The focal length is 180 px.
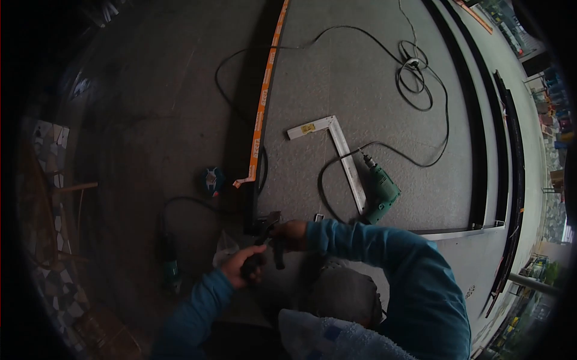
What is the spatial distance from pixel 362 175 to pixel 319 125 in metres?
0.223

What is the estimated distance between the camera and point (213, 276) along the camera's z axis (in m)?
0.307

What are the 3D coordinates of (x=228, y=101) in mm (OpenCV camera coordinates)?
(-247, -295, 576)

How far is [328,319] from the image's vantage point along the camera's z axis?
0.616 feet

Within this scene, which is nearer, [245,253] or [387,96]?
[245,253]

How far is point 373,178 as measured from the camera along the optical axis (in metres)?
0.580

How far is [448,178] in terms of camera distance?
0.642m

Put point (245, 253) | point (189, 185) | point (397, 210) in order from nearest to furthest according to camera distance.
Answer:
point (245, 253), point (189, 185), point (397, 210)

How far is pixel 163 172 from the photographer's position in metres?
0.552

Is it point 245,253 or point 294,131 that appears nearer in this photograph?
point 245,253

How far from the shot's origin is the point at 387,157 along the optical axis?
2.025ft

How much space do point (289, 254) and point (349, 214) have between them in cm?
24.4

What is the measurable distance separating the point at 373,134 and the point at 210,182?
581mm

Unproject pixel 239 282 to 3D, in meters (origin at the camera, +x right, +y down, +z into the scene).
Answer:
(-0.119, 0.200, 0.321)

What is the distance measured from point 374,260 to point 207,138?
0.618 m

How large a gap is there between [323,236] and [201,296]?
278mm

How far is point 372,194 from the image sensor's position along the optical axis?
23.16 inches

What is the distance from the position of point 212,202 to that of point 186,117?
1.118 feet

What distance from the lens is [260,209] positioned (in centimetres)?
58.6

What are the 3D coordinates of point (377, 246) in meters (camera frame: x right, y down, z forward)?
(0.153, 0.121, 0.315)

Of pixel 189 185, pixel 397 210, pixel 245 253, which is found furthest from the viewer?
pixel 397 210

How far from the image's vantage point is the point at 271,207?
0.588 metres

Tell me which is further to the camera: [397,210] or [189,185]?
[397,210]
